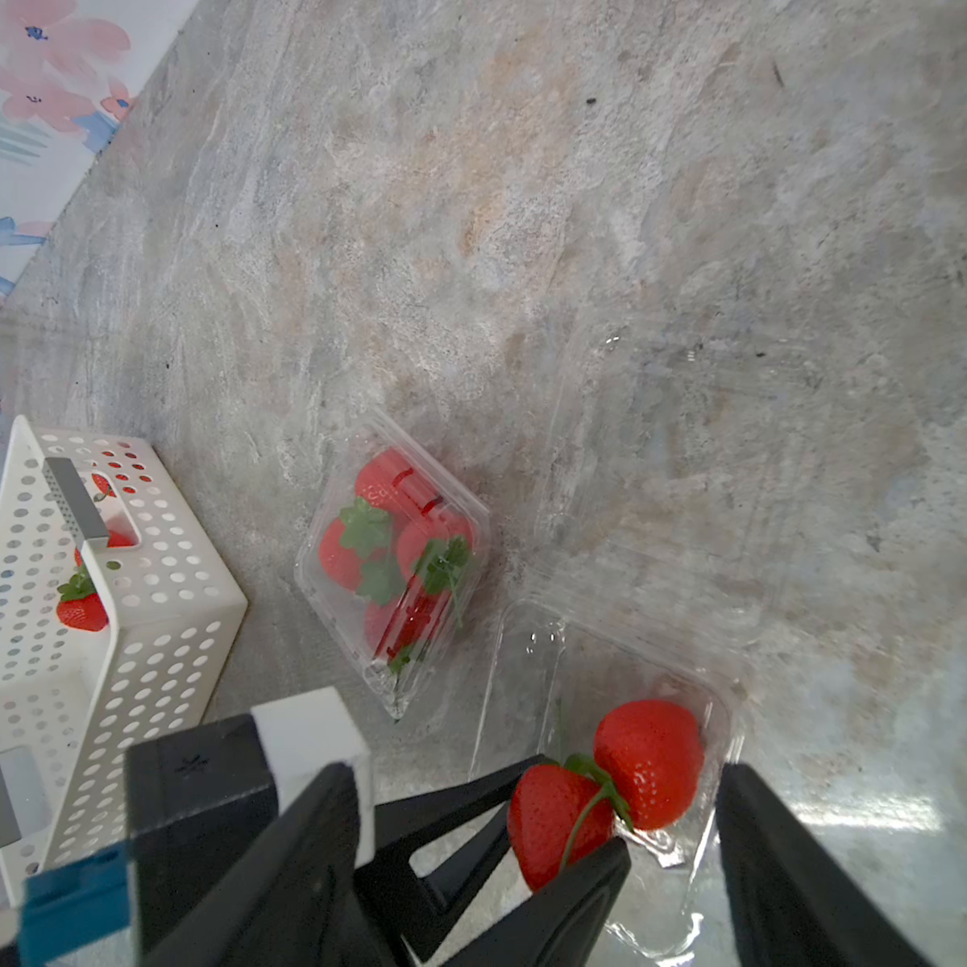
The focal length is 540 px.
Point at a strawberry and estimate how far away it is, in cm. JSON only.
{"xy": [647, 747], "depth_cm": 19.1}
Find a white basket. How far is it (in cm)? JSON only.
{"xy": [67, 696], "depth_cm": 51.8}
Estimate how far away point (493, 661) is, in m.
0.27
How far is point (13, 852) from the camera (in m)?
0.42
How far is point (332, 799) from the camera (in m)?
0.08
